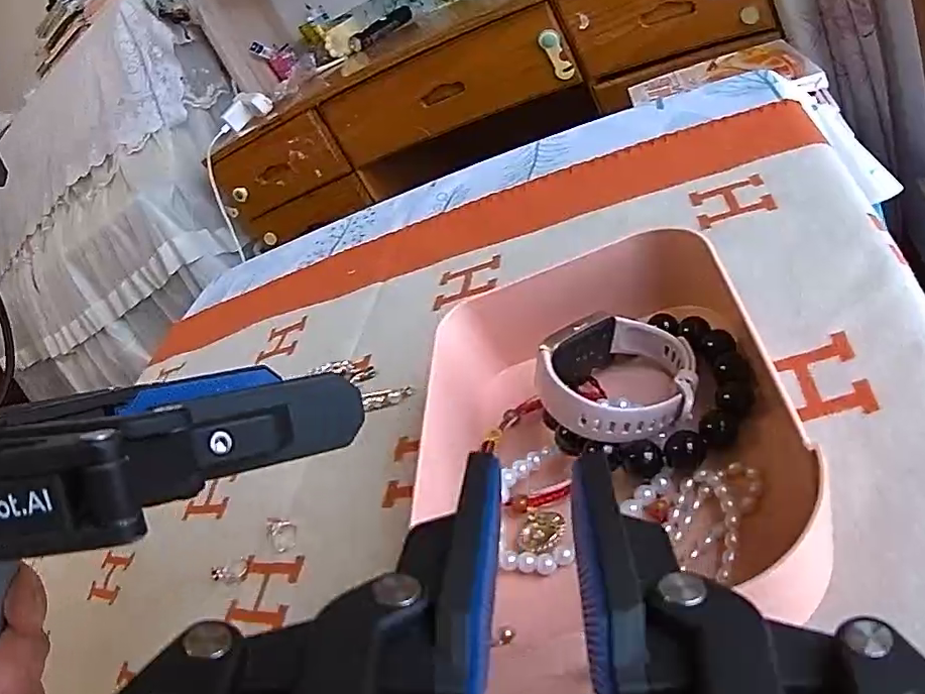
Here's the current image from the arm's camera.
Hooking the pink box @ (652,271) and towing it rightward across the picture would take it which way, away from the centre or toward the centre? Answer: away from the centre
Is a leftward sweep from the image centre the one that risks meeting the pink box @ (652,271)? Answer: no
